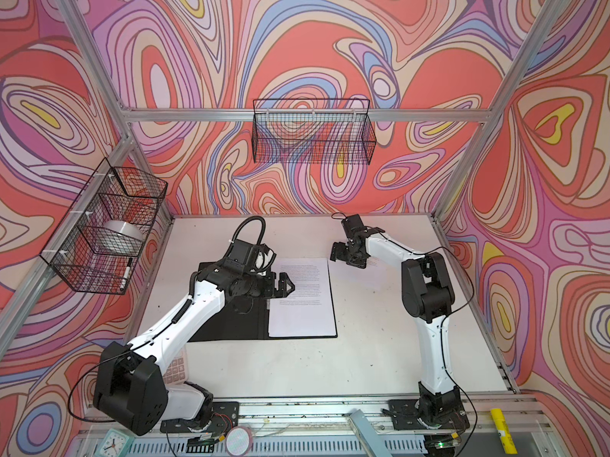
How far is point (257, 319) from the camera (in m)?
0.925
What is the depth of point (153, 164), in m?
1.067
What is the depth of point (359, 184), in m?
1.171
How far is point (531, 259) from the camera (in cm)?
78.5
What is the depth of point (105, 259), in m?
0.761
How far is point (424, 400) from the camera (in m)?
0.667
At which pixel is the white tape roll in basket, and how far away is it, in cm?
(125, 228), 73.9 cm
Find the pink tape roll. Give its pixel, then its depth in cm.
(236, 436), 67.5 cm
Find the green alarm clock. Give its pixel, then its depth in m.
(114, 441), 0.692 m
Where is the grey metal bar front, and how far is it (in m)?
(360, 421), 0.712 m
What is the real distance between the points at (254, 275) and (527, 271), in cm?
76.5
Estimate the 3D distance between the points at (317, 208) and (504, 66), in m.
0.764
